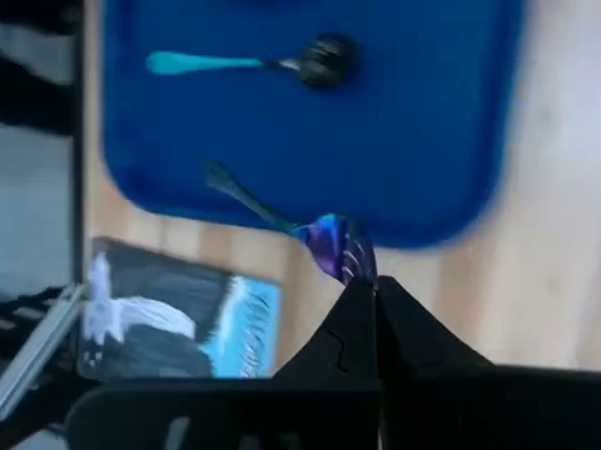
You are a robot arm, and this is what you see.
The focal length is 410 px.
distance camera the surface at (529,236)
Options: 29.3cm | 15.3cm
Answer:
29.3cm
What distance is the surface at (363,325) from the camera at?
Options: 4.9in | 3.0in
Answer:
3.0in
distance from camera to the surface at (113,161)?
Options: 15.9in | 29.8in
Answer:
15.9in
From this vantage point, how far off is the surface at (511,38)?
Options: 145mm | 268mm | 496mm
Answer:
268mm
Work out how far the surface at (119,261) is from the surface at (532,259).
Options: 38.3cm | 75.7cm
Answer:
38.3cm
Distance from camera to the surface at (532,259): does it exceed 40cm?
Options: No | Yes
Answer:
No
